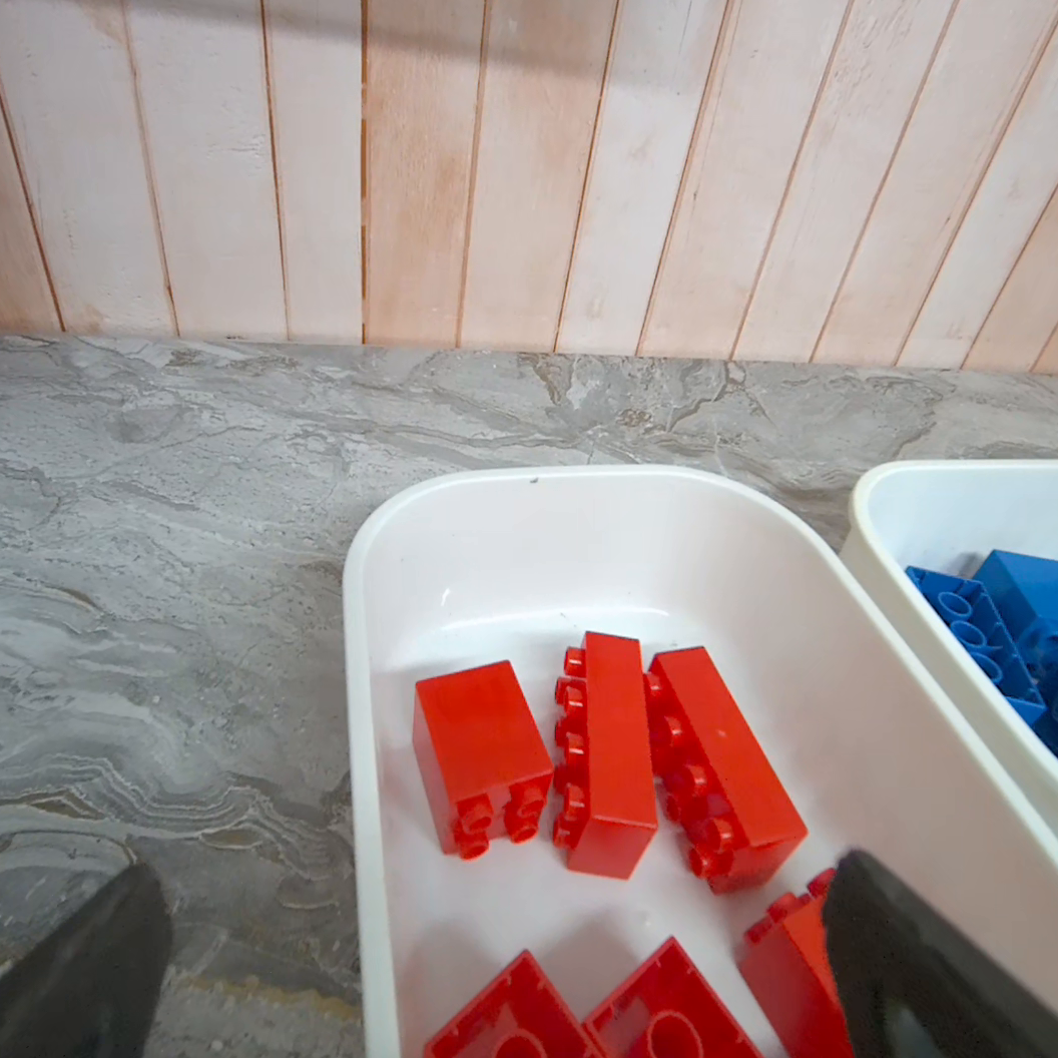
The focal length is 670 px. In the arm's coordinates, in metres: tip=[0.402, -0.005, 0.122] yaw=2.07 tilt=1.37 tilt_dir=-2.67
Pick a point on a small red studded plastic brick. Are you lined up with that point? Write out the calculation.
Small red studded plastic brick: at (484, 759)
Spot straight below the gripper: below the image
Error right in the image: about 0.007 m
Error up in the image: about 0.067 m
Image right, in the arm's axes = (cos(yaw), sin(yaw)) = (cos(2.07), sin(2.07)) = (-0.479, 0.878)
Image up, in the arm's axes = (-sin(yaw), cos(yaw)) = (-0.878, -0.479)
Move = error right * image right + error up * image up = 0.007 * (-0.479, 0.878) + 0.067 * (-0.878, -0.479) = (-0.062, -0.026) m
New position = tip + move = (0.402, -0.005) + (-0.062, -0.026) = (0.340, -0.031) m
Distance to move = sqrt((-0.062)^2 + (-0.026)^2) = 0.067 m
Lined up (within 0.02 m)? 0.067 >= 0.02, so no
